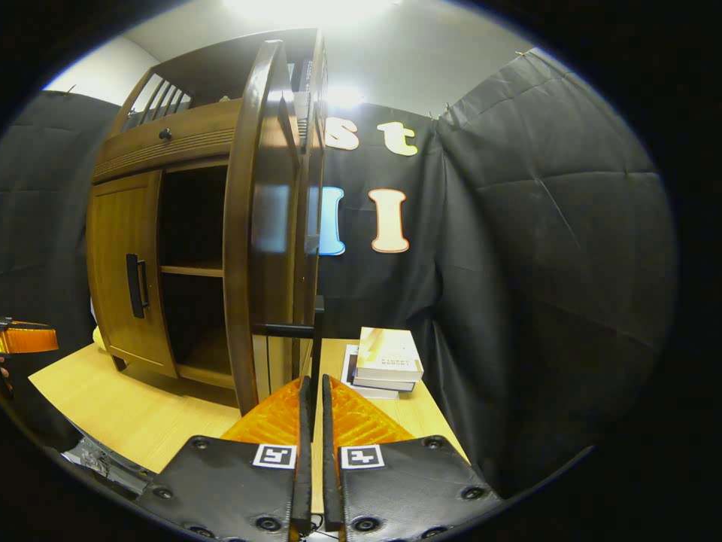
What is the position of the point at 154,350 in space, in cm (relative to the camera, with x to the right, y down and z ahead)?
(-44.2, 20.1, 35.5)

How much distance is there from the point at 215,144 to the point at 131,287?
0.338 meters

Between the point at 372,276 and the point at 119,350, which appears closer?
the point at 119,350

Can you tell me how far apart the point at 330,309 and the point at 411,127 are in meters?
1.125

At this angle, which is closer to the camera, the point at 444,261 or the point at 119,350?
the point at 119,350

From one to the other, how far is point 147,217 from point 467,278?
990mm

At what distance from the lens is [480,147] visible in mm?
784

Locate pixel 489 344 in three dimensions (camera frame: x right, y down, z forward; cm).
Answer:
(46.8, 28.1, 73.0)

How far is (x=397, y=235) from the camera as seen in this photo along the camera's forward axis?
3.261 ft

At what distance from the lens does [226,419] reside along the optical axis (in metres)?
0.400

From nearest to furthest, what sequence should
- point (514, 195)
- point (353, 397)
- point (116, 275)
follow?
point (353, 397)
point (116, 275)
point (514, 195)

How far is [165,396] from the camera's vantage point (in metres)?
0.393

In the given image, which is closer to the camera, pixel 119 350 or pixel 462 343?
pixel 119 350

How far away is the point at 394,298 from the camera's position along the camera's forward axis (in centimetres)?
102.2

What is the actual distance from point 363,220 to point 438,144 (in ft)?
2.089

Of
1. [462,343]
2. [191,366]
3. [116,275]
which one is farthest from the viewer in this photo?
[462,343]

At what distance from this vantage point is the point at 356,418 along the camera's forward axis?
0.278 ft

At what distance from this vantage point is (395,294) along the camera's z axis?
102.1 cm

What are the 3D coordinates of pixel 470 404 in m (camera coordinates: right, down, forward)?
(0.438, 0.547, 0.704)

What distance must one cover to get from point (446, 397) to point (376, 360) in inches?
20.57

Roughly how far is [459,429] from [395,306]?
2.169 ft

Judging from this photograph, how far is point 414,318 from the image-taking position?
104.8 centimetres

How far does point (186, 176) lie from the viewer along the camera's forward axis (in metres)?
0.349
